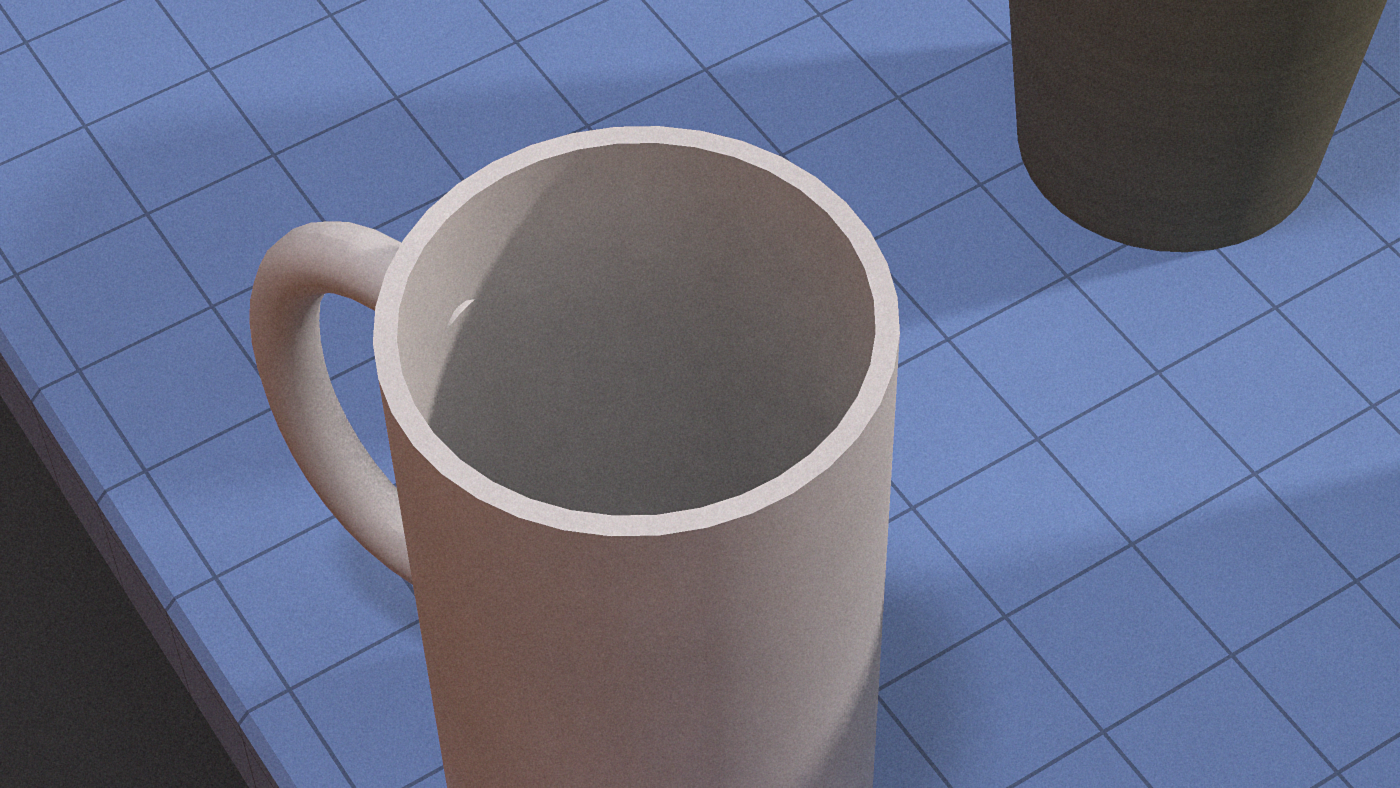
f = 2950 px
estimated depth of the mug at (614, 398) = 43.0 cm
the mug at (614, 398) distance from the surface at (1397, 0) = 20.8 cm
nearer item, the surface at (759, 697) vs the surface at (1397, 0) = the surface at (759, 697)
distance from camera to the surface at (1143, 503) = 48.9 cm
